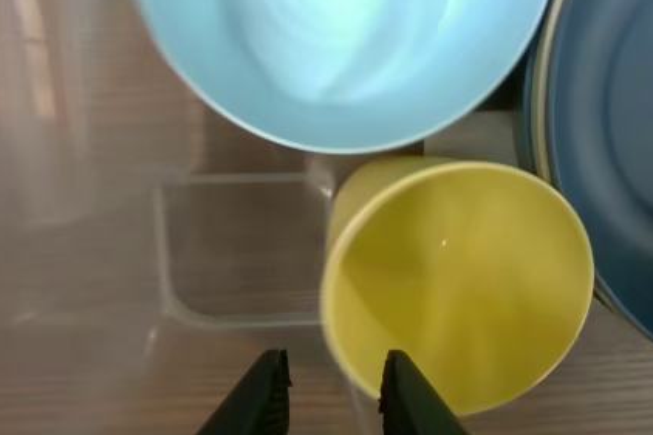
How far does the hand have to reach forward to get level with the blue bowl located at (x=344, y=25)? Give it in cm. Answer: 12.0
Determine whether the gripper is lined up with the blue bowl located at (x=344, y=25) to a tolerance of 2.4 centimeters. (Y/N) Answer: N
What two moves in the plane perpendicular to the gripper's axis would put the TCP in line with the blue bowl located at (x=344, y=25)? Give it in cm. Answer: right 0.2, up 4.8
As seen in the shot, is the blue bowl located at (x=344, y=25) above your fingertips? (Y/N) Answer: Y
